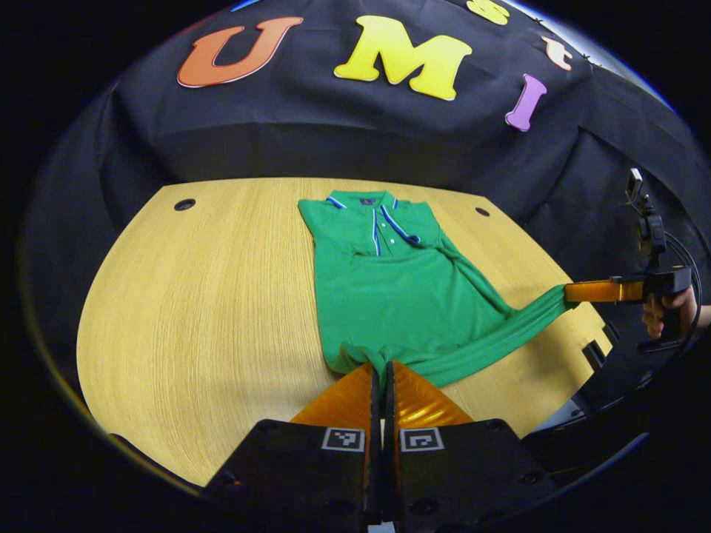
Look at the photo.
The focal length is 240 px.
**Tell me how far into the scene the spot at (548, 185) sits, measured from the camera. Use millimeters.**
Roughly 717mm.

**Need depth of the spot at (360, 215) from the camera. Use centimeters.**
Around 46.7cm.

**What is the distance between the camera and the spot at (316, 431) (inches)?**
About 2.5in from the camera.

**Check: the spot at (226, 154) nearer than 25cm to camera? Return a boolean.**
false

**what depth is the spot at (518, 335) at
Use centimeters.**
Roughly 23.6cm.

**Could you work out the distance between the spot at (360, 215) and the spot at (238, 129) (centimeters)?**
Looks like 41.4cm.

